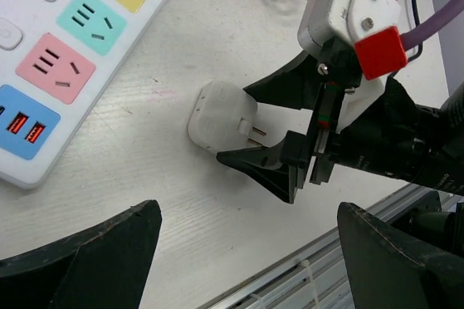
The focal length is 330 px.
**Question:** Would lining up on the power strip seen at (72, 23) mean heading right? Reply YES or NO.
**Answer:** NO

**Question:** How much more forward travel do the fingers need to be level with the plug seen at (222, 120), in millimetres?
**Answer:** about 139mm

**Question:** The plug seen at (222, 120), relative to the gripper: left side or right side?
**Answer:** left

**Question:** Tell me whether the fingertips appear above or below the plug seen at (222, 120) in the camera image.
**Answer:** below

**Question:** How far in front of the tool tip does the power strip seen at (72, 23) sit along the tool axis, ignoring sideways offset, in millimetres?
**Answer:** about 127mm

